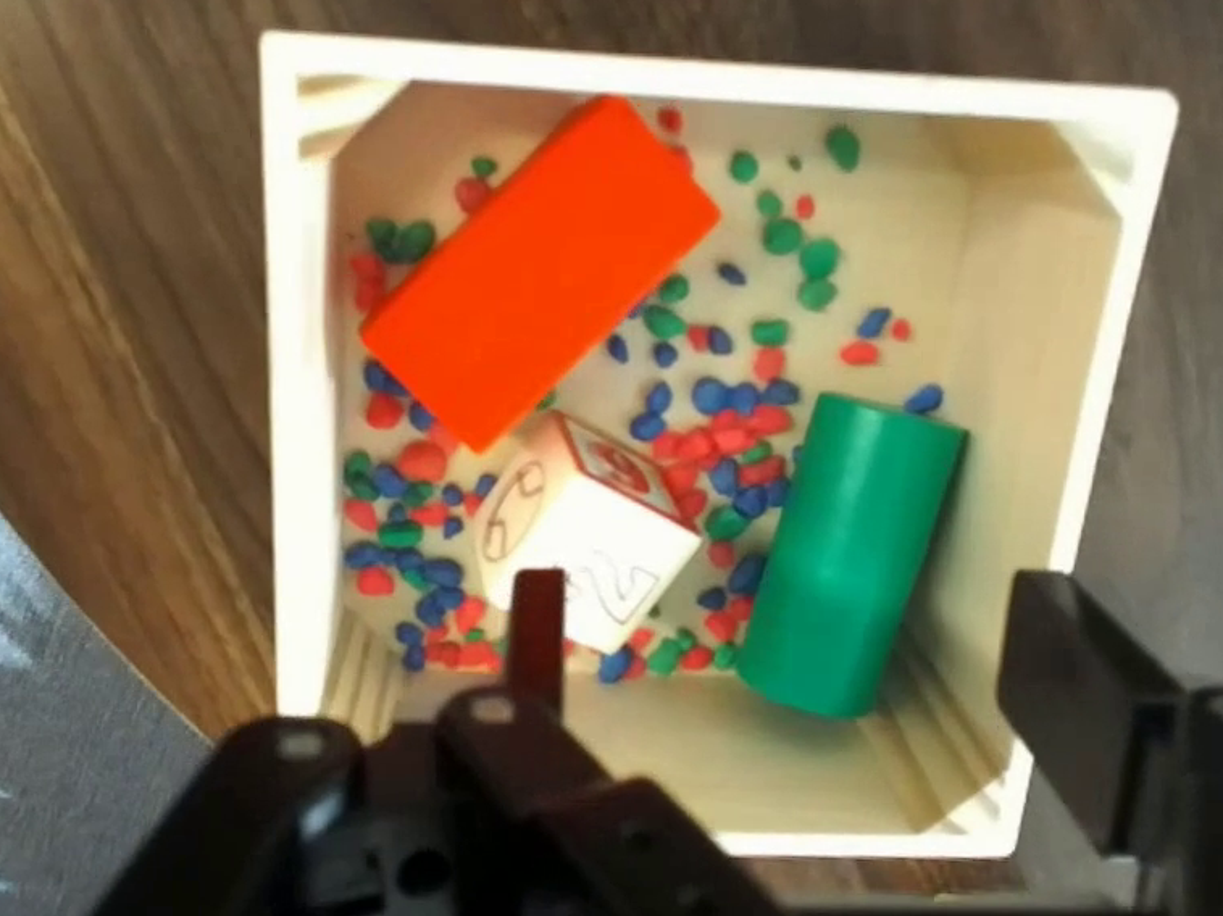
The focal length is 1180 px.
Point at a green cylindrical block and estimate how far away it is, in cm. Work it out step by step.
Location: (854, 557)
Opposite edges: (796, 710), (896, 409)
Apparent size = sqrt((896 - 796)^2 + (710 - 409)^2) = 317 px
Actual size: about 6.4 cm
Depth = focal length * actual size / apparent size = 1180 * 6.4 / 317 = 23.8 cm
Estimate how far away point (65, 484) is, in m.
0.24
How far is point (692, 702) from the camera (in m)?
0.26
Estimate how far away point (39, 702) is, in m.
0.95
